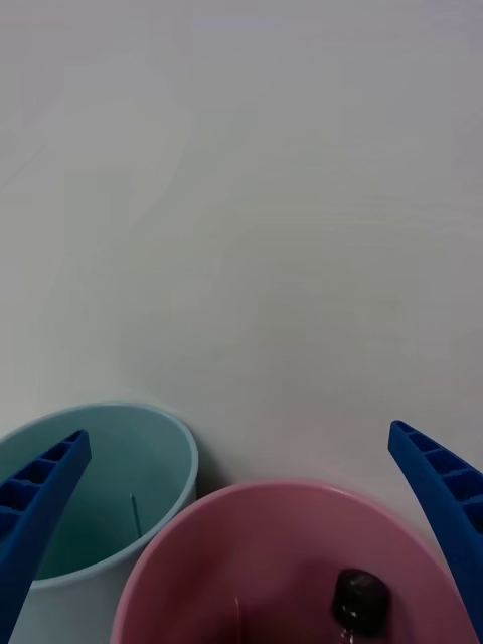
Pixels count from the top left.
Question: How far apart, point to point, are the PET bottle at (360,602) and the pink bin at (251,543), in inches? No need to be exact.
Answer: ~3 in

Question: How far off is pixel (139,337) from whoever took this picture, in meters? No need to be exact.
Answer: ~0.32 m

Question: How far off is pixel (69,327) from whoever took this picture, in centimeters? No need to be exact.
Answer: ~37 cm

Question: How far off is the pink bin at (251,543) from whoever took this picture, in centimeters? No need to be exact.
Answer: ~26 cm

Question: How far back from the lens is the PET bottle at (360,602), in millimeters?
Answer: ~228 mm

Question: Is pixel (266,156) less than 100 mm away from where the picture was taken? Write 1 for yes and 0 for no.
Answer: 0

